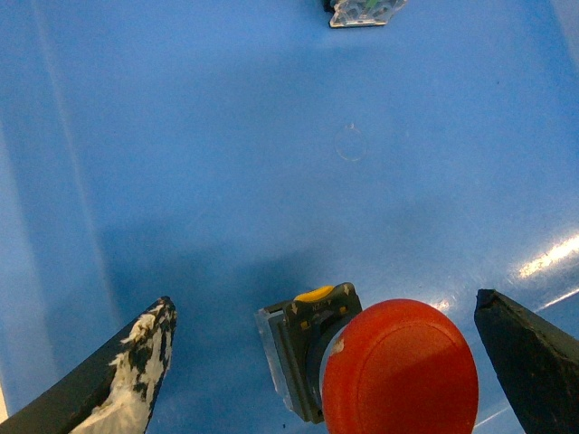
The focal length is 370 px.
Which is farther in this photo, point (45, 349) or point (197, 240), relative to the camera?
point (197, 240)

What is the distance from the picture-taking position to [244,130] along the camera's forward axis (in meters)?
0.153

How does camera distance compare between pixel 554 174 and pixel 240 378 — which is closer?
pixel 240 378

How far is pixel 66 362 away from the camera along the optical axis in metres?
0.100

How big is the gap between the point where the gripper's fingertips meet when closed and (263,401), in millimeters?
54

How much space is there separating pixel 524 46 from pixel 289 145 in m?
0.167

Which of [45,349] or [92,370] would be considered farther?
[45,349]

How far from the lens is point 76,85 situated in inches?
5.30

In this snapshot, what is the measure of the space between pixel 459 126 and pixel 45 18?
0.618 ft

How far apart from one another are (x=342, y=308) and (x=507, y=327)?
4.4cm

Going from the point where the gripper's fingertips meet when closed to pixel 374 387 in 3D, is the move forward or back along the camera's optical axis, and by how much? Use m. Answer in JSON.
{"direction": "back", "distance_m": 0.029}

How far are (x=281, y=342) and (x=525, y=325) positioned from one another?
0.206ft

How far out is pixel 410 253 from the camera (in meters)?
0.168

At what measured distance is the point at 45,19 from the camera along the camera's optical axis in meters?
0.133

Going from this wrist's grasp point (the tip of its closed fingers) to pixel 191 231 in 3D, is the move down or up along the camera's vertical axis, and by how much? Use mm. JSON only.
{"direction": "up", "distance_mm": 22}

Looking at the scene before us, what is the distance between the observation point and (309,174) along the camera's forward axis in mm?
159

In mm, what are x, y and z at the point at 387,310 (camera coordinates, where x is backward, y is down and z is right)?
(-77, 18, 19)

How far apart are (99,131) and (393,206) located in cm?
12.6

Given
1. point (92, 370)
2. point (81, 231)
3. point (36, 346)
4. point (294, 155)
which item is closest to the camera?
point (92, 370)

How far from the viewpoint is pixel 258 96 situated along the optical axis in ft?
0.518

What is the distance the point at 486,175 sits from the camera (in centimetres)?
19.1

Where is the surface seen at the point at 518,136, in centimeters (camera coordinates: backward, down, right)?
(-20.3, -5.1, 12.4)

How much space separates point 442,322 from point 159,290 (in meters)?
0.096

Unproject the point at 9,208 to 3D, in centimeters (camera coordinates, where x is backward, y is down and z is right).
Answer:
(-10.5, -0.6, -8.3)

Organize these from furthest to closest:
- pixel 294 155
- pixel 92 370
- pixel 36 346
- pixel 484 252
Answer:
1. pixel 484 252
2. pixel 294 155
3. pixel 36 346
4. pixel 92 370

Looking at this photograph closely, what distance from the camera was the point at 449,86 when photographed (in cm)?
19.4

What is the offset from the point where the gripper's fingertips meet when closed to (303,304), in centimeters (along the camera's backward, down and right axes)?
(-0.8, 0.0, -0.7)
